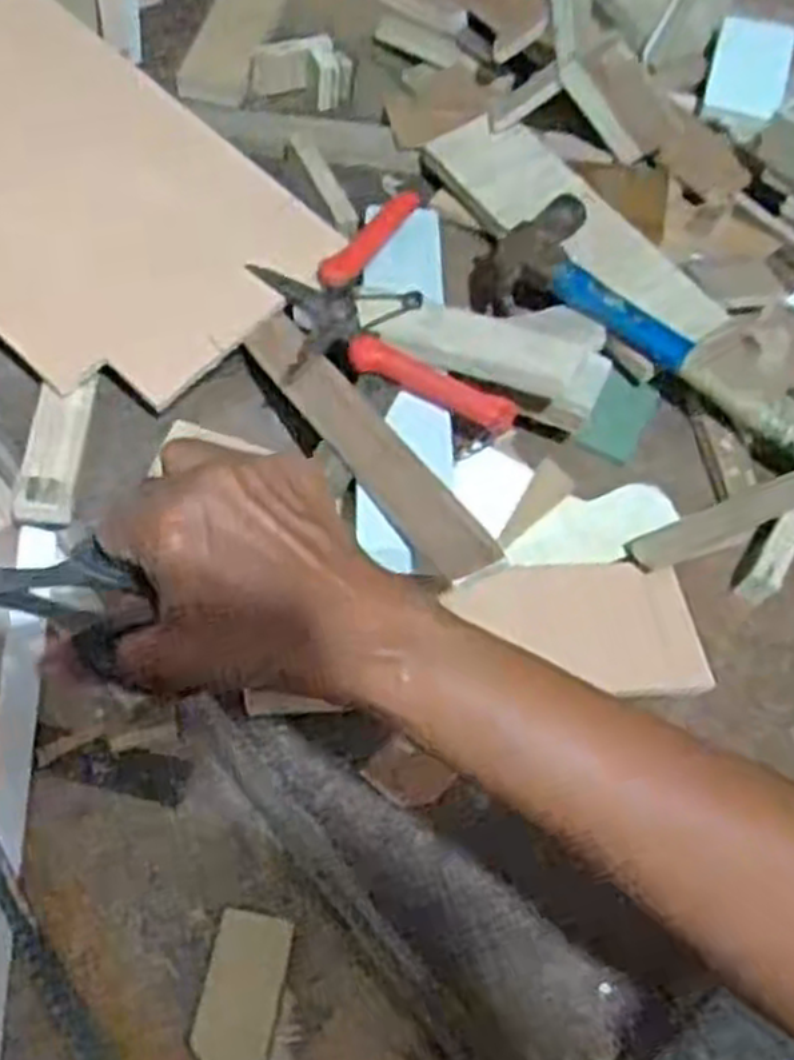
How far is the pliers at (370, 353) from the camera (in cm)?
60.1
